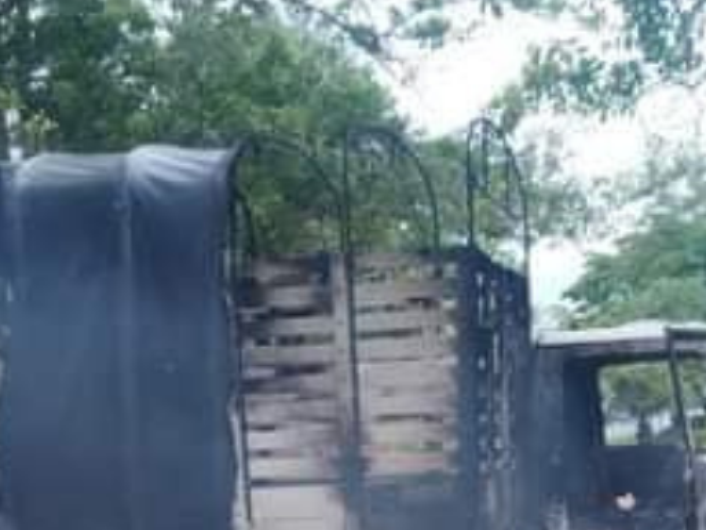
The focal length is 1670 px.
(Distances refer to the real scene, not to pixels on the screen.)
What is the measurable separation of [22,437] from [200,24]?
1069cm

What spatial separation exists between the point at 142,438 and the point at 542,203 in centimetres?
1541

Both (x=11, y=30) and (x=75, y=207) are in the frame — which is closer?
(x=75, y=207)

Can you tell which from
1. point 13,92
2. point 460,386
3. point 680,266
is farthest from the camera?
point 680,266

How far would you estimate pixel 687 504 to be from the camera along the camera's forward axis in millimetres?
8859

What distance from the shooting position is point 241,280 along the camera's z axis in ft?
27.4

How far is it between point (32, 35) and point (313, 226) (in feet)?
12.4

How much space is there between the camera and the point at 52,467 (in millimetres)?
8430

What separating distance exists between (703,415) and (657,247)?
1344cm

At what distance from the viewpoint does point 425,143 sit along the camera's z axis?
18.9 metres

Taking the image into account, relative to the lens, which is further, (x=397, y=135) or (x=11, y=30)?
(x=11, y=30)

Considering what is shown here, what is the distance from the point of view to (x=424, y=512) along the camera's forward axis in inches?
318

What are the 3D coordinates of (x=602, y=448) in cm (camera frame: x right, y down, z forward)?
(139, 102, 939)

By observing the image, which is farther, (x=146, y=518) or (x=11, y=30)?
(x=11, y=30)

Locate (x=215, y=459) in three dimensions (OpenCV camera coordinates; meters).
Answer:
(-0.68, 0.97, 8.27)

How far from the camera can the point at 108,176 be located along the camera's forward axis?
28.3 feet

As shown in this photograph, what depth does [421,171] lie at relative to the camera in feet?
28.4

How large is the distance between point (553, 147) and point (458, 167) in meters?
4.66

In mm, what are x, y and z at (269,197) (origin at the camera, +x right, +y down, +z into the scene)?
(-830, -667, 16475)

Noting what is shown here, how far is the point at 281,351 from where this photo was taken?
326 inches

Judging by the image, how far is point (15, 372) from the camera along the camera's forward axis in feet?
27.8

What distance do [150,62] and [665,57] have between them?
9162 millimetres

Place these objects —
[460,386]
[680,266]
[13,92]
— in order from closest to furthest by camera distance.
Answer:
1. [460,386]
2. [13,92]
3. [680,266]
